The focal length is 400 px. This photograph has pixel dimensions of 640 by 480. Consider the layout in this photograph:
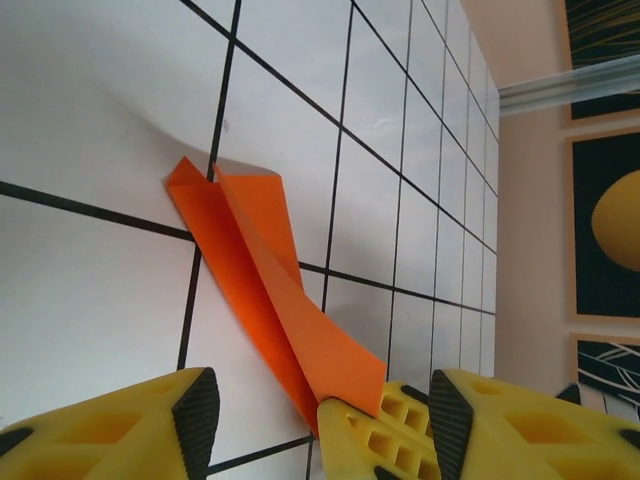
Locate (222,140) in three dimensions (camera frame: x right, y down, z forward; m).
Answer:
(-0.045, -0.048, 0.185)

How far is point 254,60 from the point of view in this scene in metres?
0.204

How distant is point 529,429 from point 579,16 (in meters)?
0.714

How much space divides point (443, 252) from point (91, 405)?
16.17 inches

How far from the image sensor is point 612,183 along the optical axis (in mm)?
663

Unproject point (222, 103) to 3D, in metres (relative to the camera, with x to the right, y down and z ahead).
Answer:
(-0.045, -0.066, 0.186)

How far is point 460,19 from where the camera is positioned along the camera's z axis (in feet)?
1.701

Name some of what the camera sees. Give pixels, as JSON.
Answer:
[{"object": "paper", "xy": [262, 262]}]

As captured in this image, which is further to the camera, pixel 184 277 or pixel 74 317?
pixel 184 277

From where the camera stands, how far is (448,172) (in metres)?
0.460

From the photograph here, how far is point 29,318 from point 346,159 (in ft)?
0.676

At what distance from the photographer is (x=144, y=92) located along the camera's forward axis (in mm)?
154

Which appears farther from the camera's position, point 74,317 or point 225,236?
point 225,236

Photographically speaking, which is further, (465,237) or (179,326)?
(465,237)

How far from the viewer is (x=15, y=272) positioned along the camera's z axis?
11.8cm

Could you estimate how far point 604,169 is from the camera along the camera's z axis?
2.210ft

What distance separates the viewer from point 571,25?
59.4cm

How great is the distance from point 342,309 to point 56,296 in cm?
17.4
